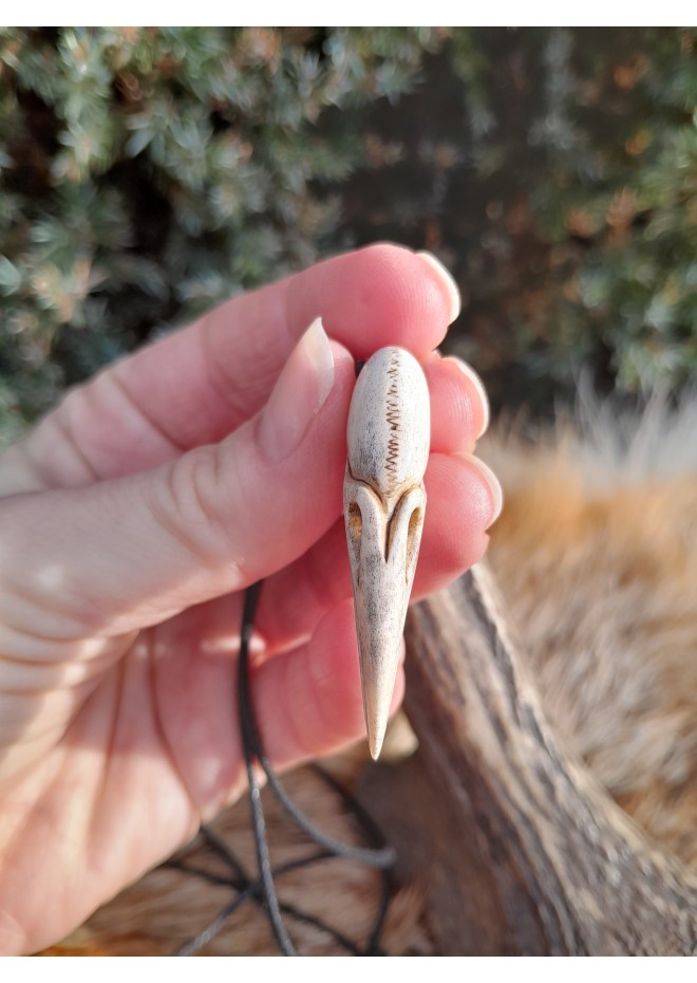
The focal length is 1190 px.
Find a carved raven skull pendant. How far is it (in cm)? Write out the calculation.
Location: (384, 515)
Edges: (375, 756), (391, 347)
Size in pixels = sqrt((391 - 375)**2 + (756 - 347)**2) = 409 px
Physical size ~ 5.0 cm
Depth = focal length * physical size / size in pixels = 1190 * 5.0 / 409 = 14.5 cm
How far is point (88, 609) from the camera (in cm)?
16.4
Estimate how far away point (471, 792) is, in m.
0.189
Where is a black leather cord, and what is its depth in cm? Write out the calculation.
Location: (309, 829)
Edges: (246, 591), (294, 952)
Size in pixels = sqrt((294 - 246)**2 + (952 - 591)**2) = 364 px
Physical size ~ 6.0 cm
Depth = focal length * physical size / size in pixels = 1190 * 6.0 / 364 = 19.6 cm
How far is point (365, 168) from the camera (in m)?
0.266
